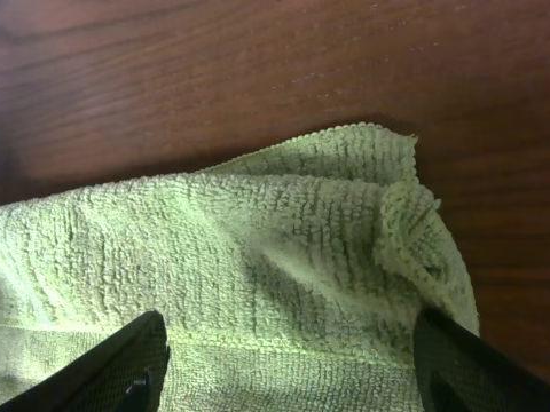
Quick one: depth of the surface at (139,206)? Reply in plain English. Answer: Measured from the camera, the surface at (139,206) is 135 mm away.
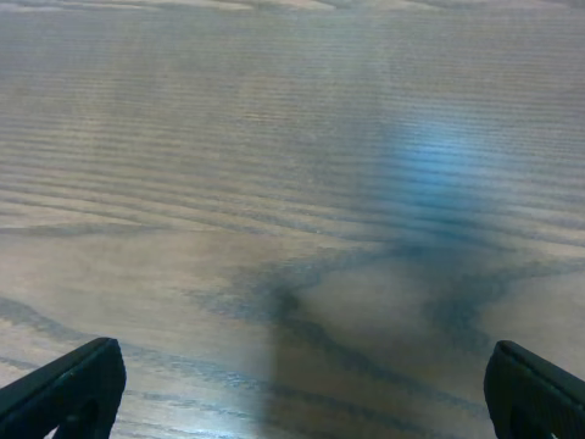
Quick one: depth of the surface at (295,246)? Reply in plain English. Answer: Measured from the camera, the surface at (295,246) is 215 mm away.
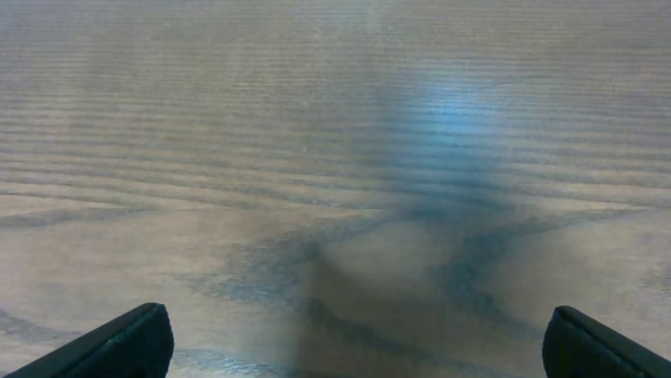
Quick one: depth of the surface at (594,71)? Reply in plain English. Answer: Measured from the camera, the surface at (594,71) is 231 mm away.
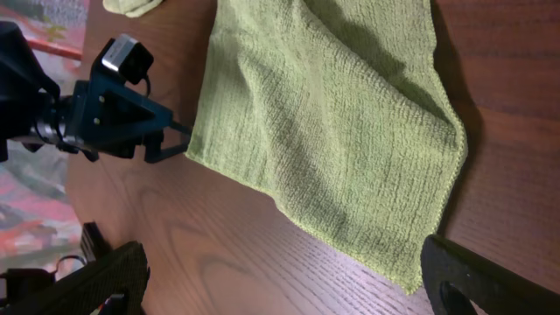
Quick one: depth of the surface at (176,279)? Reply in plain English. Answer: Measured from the camera, the surface at (176,279) is 391 mm away.
